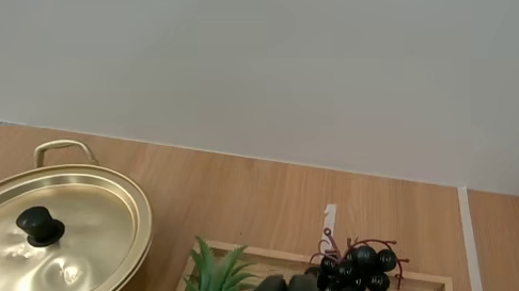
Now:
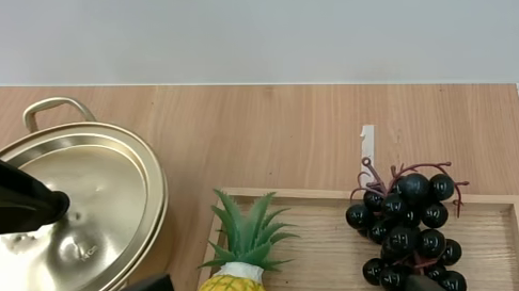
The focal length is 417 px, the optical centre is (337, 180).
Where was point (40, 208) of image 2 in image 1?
[37, 232]
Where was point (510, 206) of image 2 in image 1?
[442, 285]
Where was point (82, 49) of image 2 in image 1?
[93, 103]
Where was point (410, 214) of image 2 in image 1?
[358, 281]
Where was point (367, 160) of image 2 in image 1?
[328, 230]
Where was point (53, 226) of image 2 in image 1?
[44, 250]
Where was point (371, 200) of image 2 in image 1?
[327, 265]
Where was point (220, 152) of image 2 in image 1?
[199, 209]
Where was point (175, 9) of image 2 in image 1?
[186, 84]
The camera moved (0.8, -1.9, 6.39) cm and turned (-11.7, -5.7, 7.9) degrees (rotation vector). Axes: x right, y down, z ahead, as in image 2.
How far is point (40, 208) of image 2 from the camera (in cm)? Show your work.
In image 1: (37, 232)
Lens distortion: small
Corrected for the turn = (37, 232) rotated by (11.7, 5.7, -7.9) degrees = (103, 181)
Parallax in x = 103 − 40 = 63 px
Pixels from centre = 103 − 337 = -234 px
Depth = (focal length × move right − pixels from centre × move ahead) ÷ parallax = (417 × 0.8 − (-234) × 6.39) ÷ 63 = (333.6 − (-1495.26)) ÷ 63 = 1828.86 ÷ 63 = 29.0 cm
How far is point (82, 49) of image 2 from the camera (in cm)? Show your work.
In image 1: (93, 103)
Lens distortion: small
Corrected for the turn = (93, 103) rotated by (11.7, 5.7, -7.9) degrees = (121, 50)
Parallax in x = 121 − 82 = 39 px
Pixels from centre = 121 − 337 = -216 px
Depth = (focal length × move right − pixels from centre × move ahead) ÷ parallax = (417 × 0.8 − (-216) × 6.39) ÷ 39 = (333.6 − (-1380.24)) ÷ 39 = 1713.84 ÷ 39 = 43.9 cm
